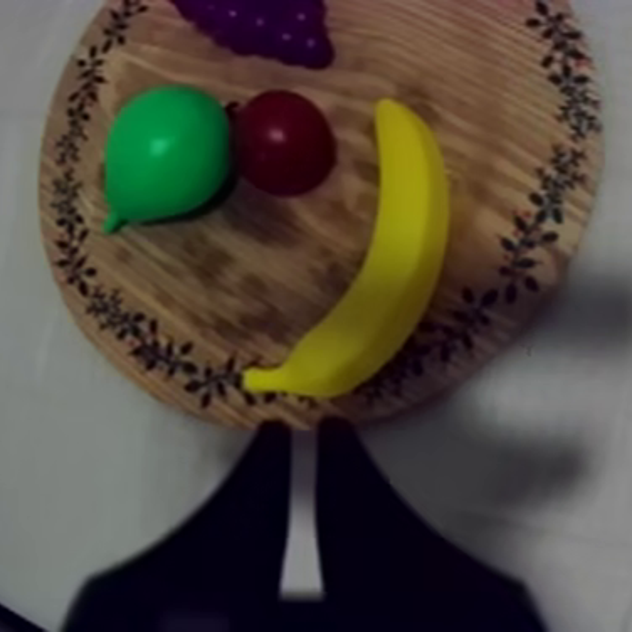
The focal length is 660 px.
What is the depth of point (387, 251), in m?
0.263
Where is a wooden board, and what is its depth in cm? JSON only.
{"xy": [197, 294], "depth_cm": 32.3}
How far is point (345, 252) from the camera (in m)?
0.307
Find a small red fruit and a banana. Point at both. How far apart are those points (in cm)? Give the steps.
Small red fruit: at (283, 138), depth ≈ 27.6 cm
Banana: at (358, 337), depth ≈ 26.2 cm
Gap in the image plane ≈ 9.1 cm
Depth gap = 27.6 − 26.2 = 1.4 cm
Total distance = √(gap in the image plane² + depth gap²) = √(9.1² + 1.4²) = 9.2 cm
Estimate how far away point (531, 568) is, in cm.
27.2
